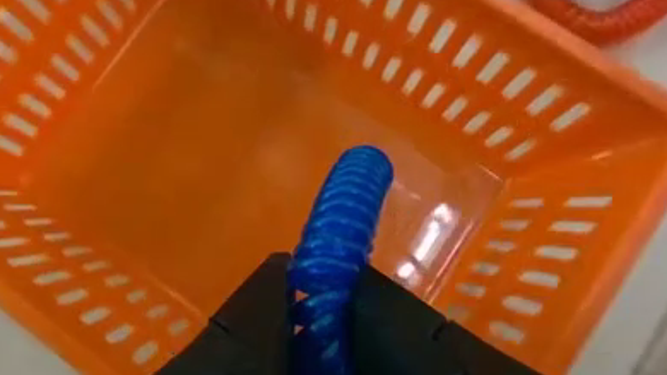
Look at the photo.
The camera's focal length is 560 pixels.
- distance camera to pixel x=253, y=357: 64 millimeters.
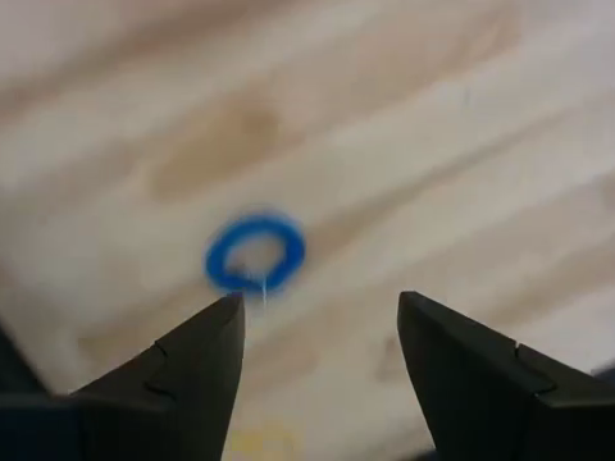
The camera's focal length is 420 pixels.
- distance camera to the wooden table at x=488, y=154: 253 millimeters.
